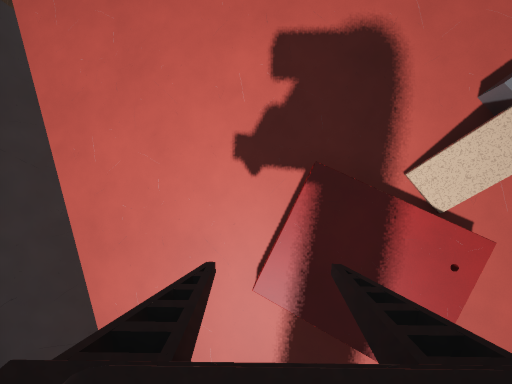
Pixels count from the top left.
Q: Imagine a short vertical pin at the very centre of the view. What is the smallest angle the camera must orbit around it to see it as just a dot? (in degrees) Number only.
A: 8
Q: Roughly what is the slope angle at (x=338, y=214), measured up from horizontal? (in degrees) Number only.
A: 0
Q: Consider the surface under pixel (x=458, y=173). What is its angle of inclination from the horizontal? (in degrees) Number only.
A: 15
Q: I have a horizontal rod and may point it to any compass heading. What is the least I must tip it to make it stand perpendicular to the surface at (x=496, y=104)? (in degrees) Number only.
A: 0
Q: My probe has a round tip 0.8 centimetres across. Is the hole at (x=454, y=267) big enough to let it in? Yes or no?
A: No.
